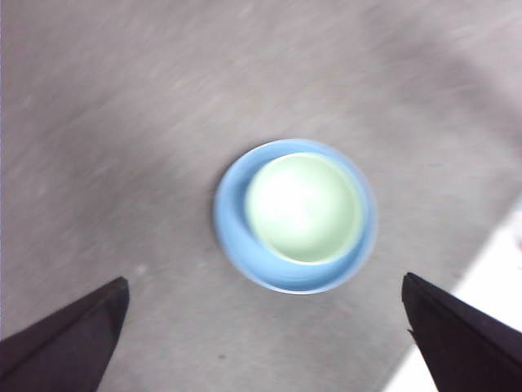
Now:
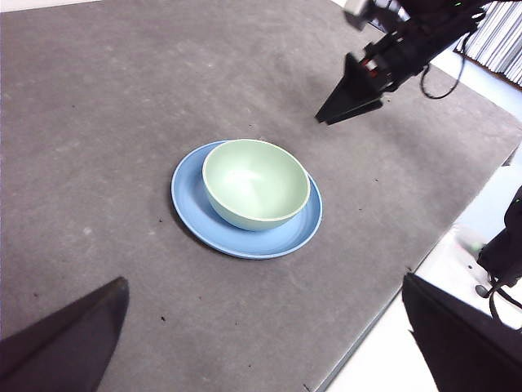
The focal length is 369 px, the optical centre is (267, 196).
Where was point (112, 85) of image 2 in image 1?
[135, 69]
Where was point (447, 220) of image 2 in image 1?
[506, 210]
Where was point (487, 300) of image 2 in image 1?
out of view
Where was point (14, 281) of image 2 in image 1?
hidden
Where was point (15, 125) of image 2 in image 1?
[46, 145]
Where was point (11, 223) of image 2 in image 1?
[71, 269]
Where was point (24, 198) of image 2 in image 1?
[76, 238]
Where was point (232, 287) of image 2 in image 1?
[283, 318]
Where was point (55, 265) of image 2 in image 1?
hidden
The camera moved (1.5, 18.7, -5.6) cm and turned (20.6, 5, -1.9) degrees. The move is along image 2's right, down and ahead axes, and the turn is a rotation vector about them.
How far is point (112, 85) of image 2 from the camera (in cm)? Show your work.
In image 1: (135, 69)
Lens distortion: small
Corrected for the turn = (135, 69) rotated by (-20.6, -5, 1.9) degrees = (108, 200)
Parallax in y = 200 - 85 = 115 px
Pixels from centre = 200 - 196 = 4 px
Depth = (focal length * move down - pixels from centre * move ahead) / parallax = (369 * 18.7 - 4 * (-5.6)) / 115 = (6900.3 - (-22.4)) / 115 = 6922.7 / 115 = 60.2 cm
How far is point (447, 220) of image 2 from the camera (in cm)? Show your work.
In image 1: (506, 210)
Lens distortion: small
Corrected for the turn = (506, 210) rotated by (-20.6, -5, 1.9) degrees = (477, 354)
Parallax in y = 354 - 220 = 134 px
Pixels from centre = 354 - 196 = 158 px
Depth = (focal length * move down - pixels from centre * move ahead) / parallax = (369 * 18.7 - 158 * (-5.6)) / 134 = (6900.3 - (-884.8)) / 134 = 7785.1 / 134 = 58.1 cm
